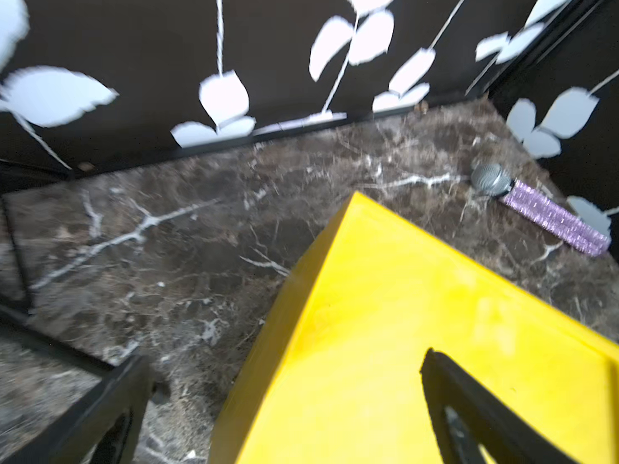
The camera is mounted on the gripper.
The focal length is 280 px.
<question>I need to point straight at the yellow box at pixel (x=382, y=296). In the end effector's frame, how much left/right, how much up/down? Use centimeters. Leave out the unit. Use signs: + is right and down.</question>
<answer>(6.0, 3.3)</answer>
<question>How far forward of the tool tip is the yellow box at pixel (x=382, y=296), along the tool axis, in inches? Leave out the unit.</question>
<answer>2.6</answer>
